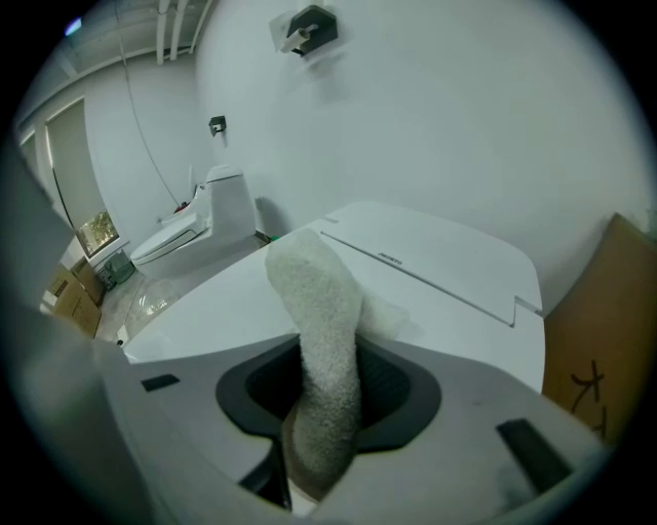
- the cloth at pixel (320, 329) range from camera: 9 centimetres
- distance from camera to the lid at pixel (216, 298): 18 centimetres
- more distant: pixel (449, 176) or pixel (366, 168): pixel (366, 168)
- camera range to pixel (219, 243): 66 centimetres
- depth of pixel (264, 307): 16 centimetres
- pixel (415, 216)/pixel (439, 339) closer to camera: pixel (439, 339)
